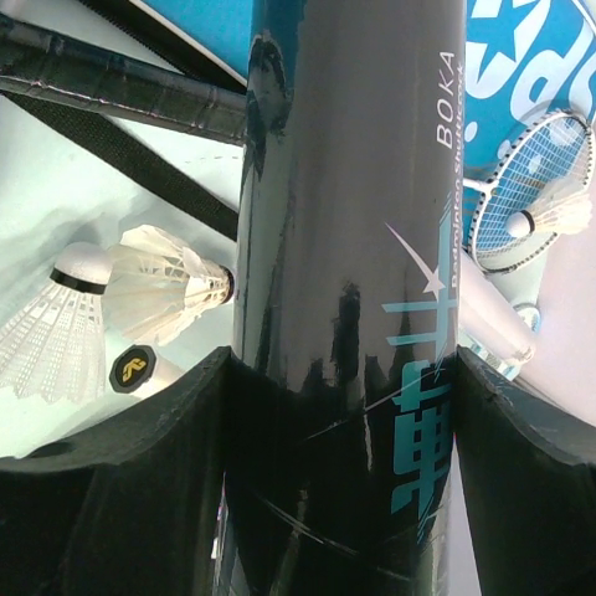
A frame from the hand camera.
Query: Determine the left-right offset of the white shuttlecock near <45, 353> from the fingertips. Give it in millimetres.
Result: 149 mm left
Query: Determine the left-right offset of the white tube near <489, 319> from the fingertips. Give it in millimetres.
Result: 156 mm right
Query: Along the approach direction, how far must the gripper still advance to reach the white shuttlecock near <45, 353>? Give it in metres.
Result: 0.050 m
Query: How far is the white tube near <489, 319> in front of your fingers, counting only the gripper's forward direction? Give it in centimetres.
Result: 24.5 cm
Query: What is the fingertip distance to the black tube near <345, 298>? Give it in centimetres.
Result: 4.2 cm
